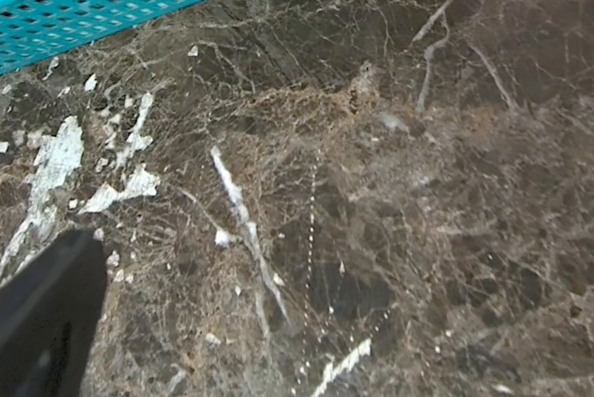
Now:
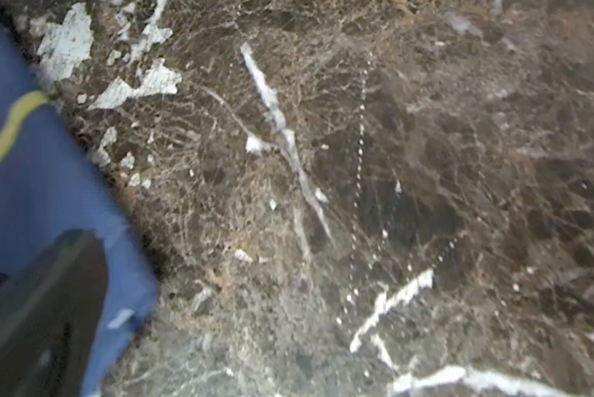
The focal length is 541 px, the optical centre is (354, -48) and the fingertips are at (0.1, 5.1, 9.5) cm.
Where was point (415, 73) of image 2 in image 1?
[355, 166]
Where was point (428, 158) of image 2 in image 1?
[366, 240]
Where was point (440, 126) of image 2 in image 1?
[376, 211]
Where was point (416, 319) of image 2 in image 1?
[357, 384]
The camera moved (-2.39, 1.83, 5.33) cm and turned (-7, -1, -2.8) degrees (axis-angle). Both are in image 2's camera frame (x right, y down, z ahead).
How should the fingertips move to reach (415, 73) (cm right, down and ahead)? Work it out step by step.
Same point in image 1: (355, 166)
Lens distortion: small
Without the rotation = (355, 166) rotated by (7, 1, 2.8) degrees = (356, 93)
Parallax in x = 356 - 415 = -59 px
Pixels from centre = 356 - 354 = 2 px
Depth = (focal length * move right - pixels from centre * move ahead) / parallax = (541 * (-2.39) - 2 * 5.33) / (-59) = (-1292.99 - 10.66) / (-59) = -1303.65 / (-59) = 22.1 cm
Right of the camera ≈ 2.5 cm
Down from the camera ≈ 4.6 cm
From the fingertips = (right, down, depth) - fingertips = (2.5, 4.6, 22.1) - (0.1, 5.1, 9.5) = (2.4, -0.5, 12.6) cm
If I closed now, would that point be between the fingertips? no
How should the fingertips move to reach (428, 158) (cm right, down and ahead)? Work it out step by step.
Same point in image 1: (366, 240)
Lens distortion: small
Without the rotation = (366, 240) rotated by (7, 1, 2.8) degrees = (363, 161)
Parallax in x = 363 - 428 = -65 px
Pixels from centre = 363 - 354 = 9 px
Depth = (focal length * move right - pixels from centre * move ahead) / parallax = (541 * (-2.39) - 9 * 5.33) / (-65) = (-1292.99 - 47.97) / (-65) = -1340.96 / (-65) = 20.6 cm
Right of the camera ≈ 2.8 cm
Down from the camera ≈ 7.3 cm
From the fingertips = (right, down, depth) - fingertips = (2.8, 7.3, 20.6) - (0.1, 5.1, 9.5) = (2.7, 2.2, 11.1) cm
If I closed now, would that point be between the fingertips? no
